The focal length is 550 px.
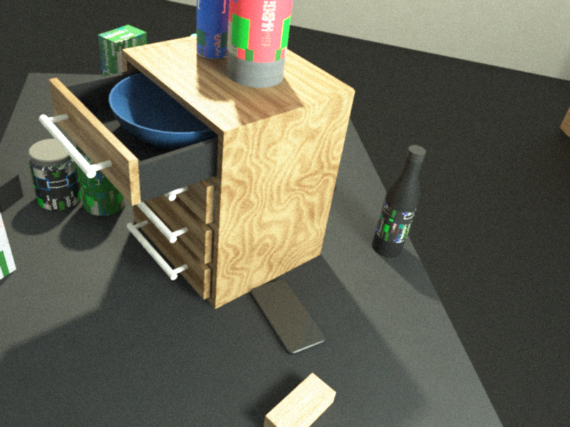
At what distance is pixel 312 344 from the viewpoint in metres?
0.88

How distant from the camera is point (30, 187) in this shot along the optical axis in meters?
1.11

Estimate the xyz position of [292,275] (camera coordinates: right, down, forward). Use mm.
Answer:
(14, 113, 1008)

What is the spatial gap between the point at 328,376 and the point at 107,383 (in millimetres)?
329

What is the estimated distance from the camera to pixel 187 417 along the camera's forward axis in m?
0.77

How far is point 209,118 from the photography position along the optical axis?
72.8 centimetres

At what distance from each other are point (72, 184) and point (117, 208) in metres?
0.09

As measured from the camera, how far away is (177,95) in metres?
0.77

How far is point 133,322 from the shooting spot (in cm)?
88.6

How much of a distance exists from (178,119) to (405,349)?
0.52 meters

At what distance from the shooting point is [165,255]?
0.99 meters

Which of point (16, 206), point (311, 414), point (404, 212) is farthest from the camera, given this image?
point (16, 206)

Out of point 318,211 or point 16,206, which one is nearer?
point 318,211

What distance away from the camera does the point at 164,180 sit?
714 mm

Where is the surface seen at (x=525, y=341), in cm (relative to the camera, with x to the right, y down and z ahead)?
(94.1, 50.3, 215.4)

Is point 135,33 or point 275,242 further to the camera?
point 135,33

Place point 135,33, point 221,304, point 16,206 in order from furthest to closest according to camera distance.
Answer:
point 135,33 > point 16,206 > point 221,304

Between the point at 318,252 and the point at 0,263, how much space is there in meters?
0.55

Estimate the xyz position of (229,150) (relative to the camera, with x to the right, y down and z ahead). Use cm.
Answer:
(-7.4, -8.4, 73.3)

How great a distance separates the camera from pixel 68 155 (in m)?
1.01

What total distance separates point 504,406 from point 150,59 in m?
1.71

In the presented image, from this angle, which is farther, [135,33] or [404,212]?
[135,33]

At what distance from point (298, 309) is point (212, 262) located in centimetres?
17.3
